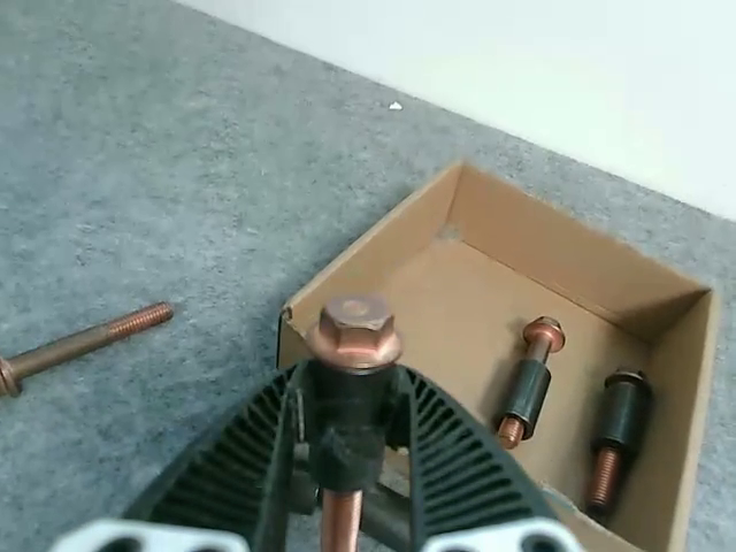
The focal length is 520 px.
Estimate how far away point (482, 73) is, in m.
0.440
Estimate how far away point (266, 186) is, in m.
0.335
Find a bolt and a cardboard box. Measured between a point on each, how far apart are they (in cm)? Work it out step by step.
Bolt: pixel (353, 338), depth ~ 10.8 cm
Cardboard box: pixel (472, 259), depth ~ 32.0 cm
Offset in the image plane ~ 6.6 cm
Depth offset = 32.0 - 10.8 = 21.2 cm
Distance = sqrt(offset in the image plane**2 + depth offset**2) = sqrt(6.6**2 + 21.2**2) = 22.2 cm
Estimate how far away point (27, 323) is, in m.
0.229
